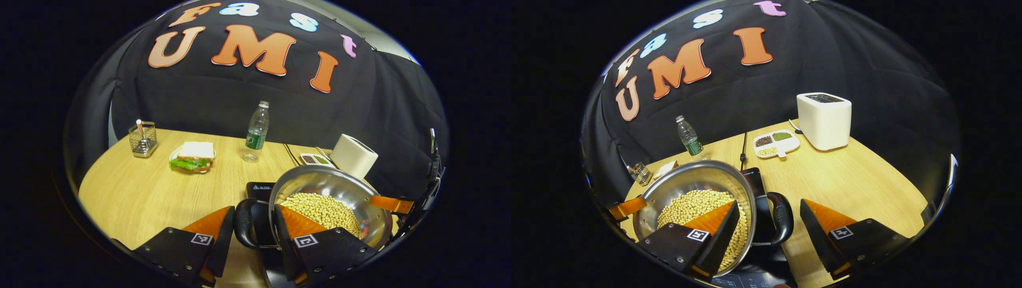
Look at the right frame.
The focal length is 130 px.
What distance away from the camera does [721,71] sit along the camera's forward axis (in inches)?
18.85

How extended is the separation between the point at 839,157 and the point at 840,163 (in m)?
0.027

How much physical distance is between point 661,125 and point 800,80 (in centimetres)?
82.8

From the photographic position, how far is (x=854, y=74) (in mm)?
525

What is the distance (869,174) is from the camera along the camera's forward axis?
238mm

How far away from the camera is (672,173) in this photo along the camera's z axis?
10.03 inches

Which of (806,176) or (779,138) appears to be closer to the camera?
(806,176)

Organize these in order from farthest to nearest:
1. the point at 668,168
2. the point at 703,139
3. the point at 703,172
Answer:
1. the point at 703,139
2. the point at 668,168
3. the point at 703,172

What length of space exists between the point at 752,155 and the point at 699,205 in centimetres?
26.2

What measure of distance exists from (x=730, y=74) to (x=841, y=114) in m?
0.524

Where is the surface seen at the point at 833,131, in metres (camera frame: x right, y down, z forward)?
(0.175, -0.048, 0.304)

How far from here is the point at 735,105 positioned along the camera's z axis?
0.595m

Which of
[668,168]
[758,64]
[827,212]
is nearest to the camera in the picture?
[827,212]

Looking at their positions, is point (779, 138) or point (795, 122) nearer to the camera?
point (779, 138)

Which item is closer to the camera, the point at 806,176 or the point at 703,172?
the point at 703,172

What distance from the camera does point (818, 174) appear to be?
295 millimetres

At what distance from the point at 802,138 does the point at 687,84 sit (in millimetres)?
614

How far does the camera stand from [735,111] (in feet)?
2.006

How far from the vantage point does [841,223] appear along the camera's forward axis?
0.073 metres

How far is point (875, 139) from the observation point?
639mm

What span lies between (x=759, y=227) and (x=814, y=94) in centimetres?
43.2

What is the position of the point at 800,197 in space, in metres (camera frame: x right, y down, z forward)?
(0.072, 0.123, 0.253)

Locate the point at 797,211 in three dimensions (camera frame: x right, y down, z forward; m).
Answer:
(0.060, 0.146, 0.223)
